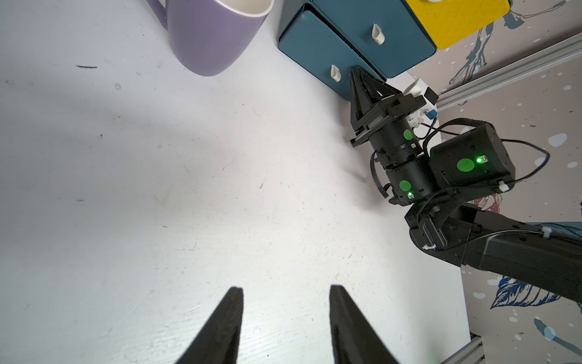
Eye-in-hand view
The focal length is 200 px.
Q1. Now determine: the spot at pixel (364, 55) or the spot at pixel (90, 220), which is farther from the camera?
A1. spot at pixel (364, 55)

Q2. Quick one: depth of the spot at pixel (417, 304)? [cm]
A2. 43

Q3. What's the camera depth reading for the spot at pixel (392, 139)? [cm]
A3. 27

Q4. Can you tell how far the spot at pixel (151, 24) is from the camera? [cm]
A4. 22

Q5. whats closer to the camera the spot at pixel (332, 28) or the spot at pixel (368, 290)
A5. spot at pixel (332, 28)

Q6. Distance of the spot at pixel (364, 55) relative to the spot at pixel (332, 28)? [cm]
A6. 6

